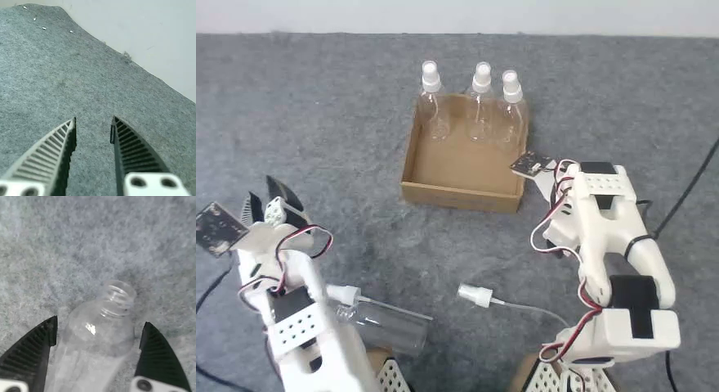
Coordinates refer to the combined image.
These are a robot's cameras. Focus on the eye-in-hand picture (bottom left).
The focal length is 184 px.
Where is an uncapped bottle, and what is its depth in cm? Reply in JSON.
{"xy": [99, 338], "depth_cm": 13.1}
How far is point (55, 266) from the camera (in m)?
0.12
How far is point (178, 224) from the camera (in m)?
0.10
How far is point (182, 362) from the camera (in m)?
0.14
